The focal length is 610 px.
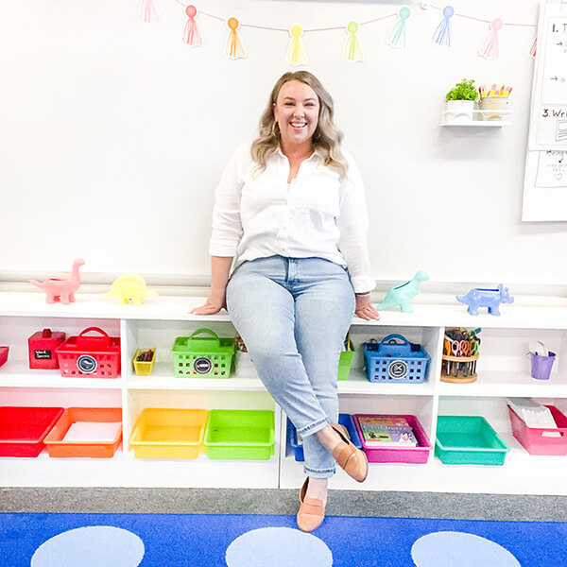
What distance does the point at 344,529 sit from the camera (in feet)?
6.20

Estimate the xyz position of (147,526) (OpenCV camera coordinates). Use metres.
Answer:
(-0.42, 0.75, 1.88)

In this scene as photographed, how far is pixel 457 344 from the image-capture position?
7.14 ft

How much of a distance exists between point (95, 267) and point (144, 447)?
693mm

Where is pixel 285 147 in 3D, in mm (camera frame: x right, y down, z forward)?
(8, -449, 2027)

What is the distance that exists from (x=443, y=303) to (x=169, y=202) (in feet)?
3.62

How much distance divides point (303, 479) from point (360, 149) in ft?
3.89

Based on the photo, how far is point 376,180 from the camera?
2.25 meters

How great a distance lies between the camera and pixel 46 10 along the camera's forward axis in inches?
83.2

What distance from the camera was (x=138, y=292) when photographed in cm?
212

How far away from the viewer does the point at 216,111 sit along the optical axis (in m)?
2.19

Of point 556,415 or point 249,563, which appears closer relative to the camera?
point 249,563

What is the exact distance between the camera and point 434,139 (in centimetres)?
223

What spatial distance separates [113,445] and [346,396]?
88 cm

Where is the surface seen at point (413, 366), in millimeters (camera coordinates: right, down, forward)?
(459, 292, 2164)

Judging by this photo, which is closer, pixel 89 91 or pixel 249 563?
pixel 249 563

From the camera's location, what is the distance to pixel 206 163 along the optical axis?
223 centimetres

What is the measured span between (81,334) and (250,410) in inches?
27.5

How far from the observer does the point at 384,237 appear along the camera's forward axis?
2.30 m

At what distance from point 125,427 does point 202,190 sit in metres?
0.89

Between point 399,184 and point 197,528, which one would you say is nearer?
point 197,528
